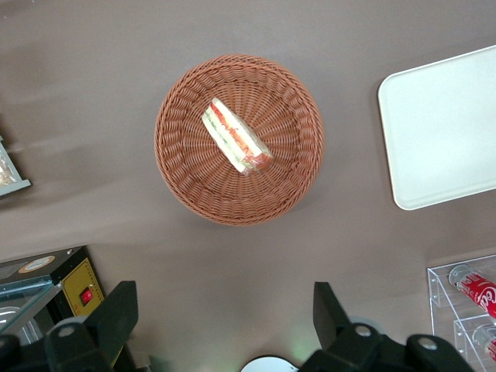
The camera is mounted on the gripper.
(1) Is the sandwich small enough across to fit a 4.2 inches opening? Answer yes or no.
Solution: yes
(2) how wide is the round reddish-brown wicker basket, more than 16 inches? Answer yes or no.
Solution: no
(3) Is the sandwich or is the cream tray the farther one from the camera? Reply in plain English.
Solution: Probably the cream tray.
